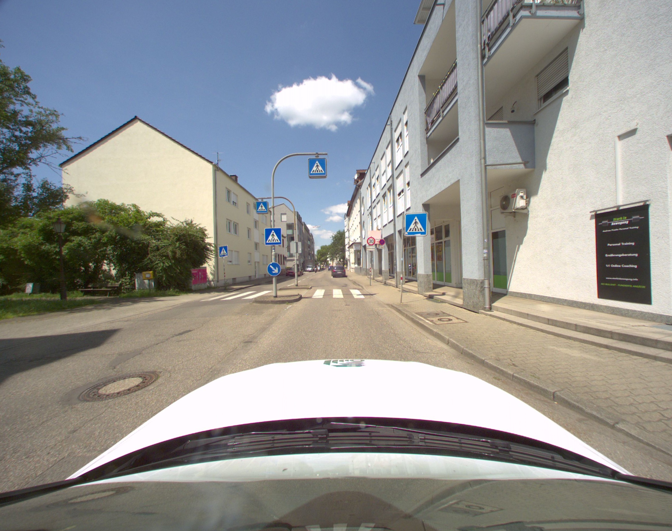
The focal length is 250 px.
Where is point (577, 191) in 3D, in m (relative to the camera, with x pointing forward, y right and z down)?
(5.83, 5.49, -1.66)

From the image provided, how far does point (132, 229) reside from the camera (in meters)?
16.0

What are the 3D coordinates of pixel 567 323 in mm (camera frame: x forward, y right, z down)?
(4799, 4323, 1125)

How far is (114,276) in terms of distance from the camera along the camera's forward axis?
64.0ft

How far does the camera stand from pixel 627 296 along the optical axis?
4.88 meters

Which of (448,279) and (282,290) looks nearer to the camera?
(448,279)

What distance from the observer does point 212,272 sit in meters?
19.7

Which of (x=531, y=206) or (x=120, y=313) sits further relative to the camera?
(x=120, y=313)

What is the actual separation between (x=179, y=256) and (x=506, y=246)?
1642cm

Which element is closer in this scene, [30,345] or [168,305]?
[30,345]

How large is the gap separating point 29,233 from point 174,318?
15.8m

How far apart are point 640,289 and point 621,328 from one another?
119cm

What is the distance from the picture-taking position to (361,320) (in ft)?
22.9

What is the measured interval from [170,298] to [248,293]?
12.9 ft

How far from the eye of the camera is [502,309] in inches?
255

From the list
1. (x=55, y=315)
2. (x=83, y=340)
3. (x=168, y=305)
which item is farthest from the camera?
(x=168, y=305)

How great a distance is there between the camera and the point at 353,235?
43.1m

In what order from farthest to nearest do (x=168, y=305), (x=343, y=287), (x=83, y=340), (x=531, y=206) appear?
1. (x=343, y=287)
2. (x=168, y=305)
3. (x=531, y=206)
4. (x=83, y=340)

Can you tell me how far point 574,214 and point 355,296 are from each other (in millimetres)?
8771

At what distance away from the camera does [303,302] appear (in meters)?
10.5

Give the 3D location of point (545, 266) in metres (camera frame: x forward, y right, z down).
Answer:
(6.80, 5.52, 0.07)

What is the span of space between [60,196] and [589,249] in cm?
2033

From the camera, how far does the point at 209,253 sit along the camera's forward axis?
18.1 meters
